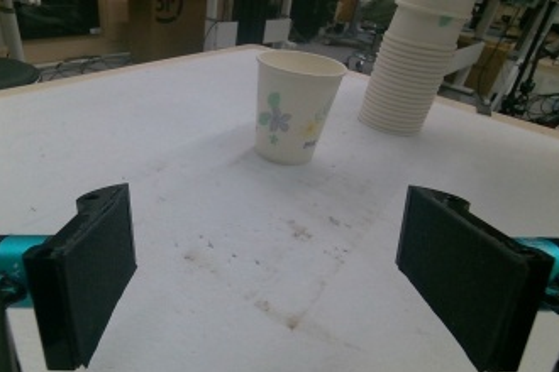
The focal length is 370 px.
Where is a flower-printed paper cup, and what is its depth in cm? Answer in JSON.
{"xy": [300, 75], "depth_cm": 26.6}
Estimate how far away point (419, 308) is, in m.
0.202
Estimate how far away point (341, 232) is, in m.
0.250
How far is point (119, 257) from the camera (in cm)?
9.2
